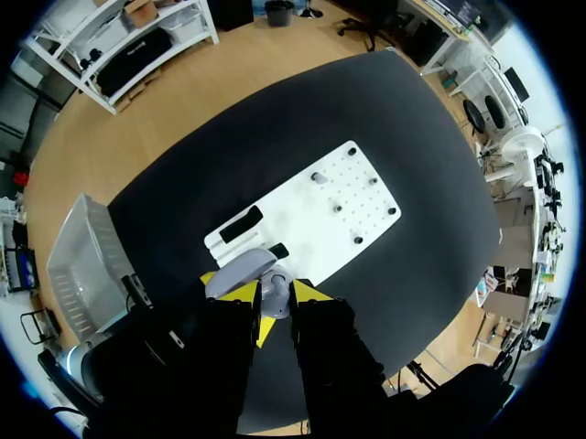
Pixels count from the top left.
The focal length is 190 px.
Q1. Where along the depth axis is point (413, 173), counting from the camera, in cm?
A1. About 30.7 centimetres.

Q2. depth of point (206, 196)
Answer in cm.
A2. About 29.7 centimetres from the camera.

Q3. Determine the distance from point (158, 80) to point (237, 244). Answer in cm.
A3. 179.3 centimetres or so.

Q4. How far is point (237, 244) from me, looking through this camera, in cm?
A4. 28.4 centimetres.

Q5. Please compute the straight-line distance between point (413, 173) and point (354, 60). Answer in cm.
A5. They're about 29.8 centimetres apart.

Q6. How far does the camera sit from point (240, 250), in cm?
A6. 28.4 centimetres, roughly.

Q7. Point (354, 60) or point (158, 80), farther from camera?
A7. Point (158, 80), it's more distant.

